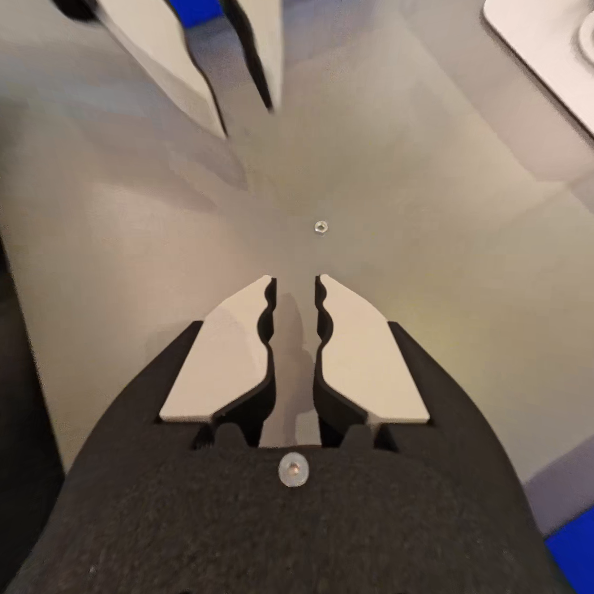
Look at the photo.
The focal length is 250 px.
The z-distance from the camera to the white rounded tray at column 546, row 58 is 228 millimetres.
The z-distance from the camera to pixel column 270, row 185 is 215 millimetres.
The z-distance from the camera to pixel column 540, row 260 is 194 millimetres.
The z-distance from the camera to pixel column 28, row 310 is 197 millimetres.
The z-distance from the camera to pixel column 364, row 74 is 236 millimetres.
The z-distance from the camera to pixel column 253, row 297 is 107 millimetres.
